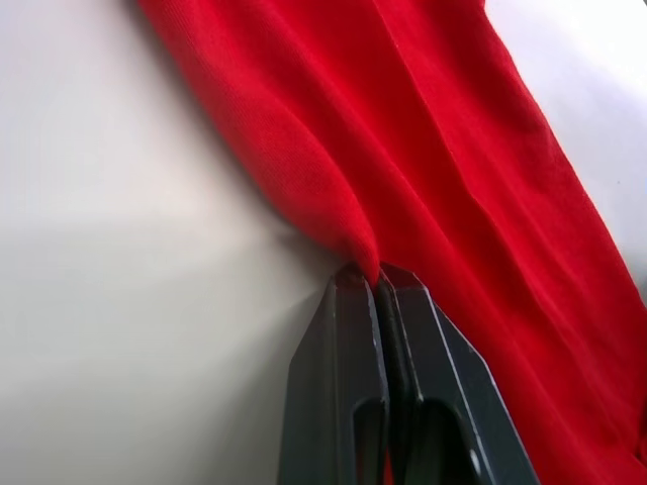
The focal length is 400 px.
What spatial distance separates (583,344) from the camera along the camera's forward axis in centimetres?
12.4

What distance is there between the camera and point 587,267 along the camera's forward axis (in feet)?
0.458

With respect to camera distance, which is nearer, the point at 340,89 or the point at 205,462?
the point at 205,462

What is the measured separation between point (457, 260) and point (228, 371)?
0.198 ft

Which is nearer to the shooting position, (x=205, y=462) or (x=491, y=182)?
(x=205, y=462)

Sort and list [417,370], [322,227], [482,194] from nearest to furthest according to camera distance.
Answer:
1. [417,370]
2. [322,227]
3. [482,194]

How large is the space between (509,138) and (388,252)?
0.268 feet

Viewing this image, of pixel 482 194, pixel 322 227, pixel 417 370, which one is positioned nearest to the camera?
pixel 417 370

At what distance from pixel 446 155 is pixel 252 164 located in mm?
61

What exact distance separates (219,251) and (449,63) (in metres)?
0.111

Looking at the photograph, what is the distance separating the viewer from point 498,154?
0.459 feet

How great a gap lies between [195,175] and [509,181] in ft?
0.343

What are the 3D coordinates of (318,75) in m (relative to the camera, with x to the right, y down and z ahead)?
(-0.001, -0.042, 0.101)

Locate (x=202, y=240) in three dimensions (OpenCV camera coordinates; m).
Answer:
(-0.027, 0.000, 0.088)

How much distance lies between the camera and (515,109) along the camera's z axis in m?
0.144

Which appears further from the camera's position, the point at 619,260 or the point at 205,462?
the point at 619,260

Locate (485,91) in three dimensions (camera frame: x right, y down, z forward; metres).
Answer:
(0.059, -0.055, 0.145)

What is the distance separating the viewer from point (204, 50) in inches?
3.45

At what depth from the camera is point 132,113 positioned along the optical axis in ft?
0.292

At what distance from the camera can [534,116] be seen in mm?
145

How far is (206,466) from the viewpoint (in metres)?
0.073

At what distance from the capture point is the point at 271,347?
87 millimetres

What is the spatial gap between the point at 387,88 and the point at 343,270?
65 mm
